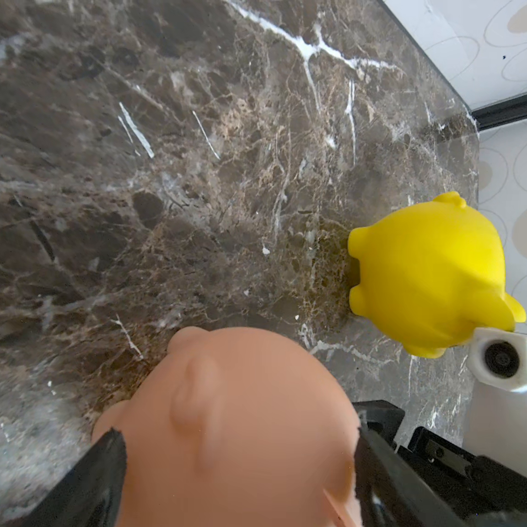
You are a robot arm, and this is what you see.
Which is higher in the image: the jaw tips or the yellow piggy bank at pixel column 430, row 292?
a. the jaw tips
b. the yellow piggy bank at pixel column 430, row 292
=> b
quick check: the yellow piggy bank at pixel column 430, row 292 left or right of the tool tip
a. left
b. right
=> b
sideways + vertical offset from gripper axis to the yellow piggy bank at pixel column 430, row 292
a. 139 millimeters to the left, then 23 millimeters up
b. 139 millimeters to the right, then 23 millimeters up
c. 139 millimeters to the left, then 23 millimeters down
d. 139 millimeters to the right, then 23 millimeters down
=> d
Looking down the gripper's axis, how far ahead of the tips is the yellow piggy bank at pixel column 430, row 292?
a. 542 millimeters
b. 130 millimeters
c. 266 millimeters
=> b
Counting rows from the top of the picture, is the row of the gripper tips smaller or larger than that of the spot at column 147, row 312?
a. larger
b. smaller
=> a
